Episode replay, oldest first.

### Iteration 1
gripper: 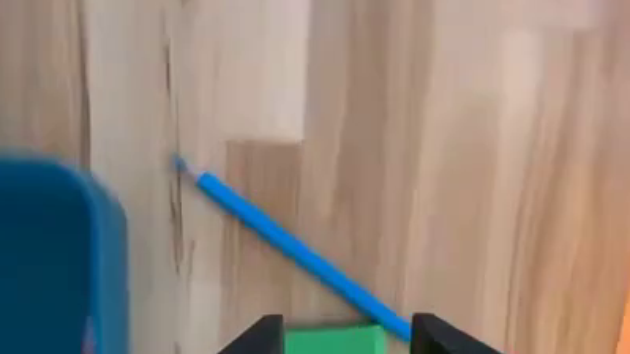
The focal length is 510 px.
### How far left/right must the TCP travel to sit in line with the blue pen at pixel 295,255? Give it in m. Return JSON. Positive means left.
{"left_m": 0.015}

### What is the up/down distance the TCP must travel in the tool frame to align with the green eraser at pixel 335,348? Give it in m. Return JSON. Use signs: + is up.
{"up_m": -0.068}


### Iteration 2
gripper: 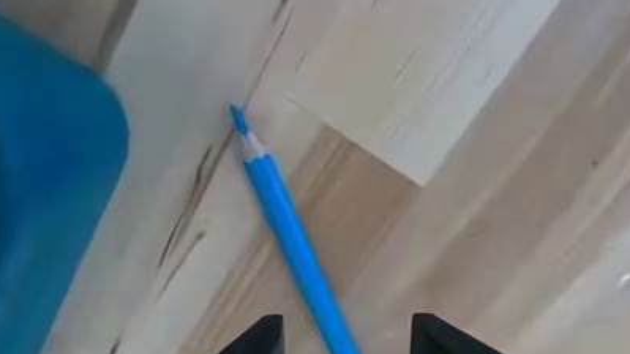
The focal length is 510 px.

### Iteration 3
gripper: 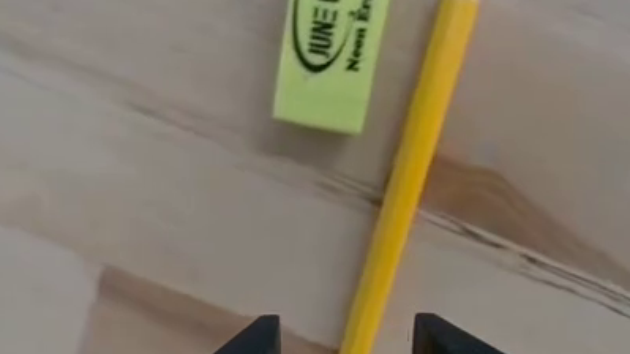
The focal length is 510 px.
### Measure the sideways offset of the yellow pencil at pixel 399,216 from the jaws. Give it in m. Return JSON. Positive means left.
{"left_m": -0.010}

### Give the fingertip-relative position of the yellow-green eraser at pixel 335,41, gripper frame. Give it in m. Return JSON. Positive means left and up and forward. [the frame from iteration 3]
{"left_m": 0.005, "up_m": 0.058, "forward_m": 0.016}

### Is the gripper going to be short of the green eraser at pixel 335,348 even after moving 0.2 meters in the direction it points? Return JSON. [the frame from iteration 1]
{"answer": false}

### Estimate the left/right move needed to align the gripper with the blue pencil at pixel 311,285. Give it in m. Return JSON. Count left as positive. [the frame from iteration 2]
{"left_m": 0.009}

